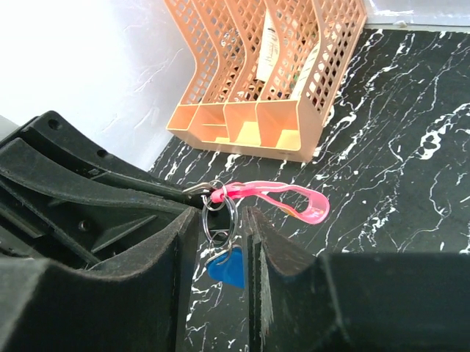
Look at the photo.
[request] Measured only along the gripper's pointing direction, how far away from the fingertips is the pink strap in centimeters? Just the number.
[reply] 2
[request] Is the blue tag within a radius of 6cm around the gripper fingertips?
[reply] yes
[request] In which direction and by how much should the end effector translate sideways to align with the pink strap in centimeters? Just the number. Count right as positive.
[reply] +1
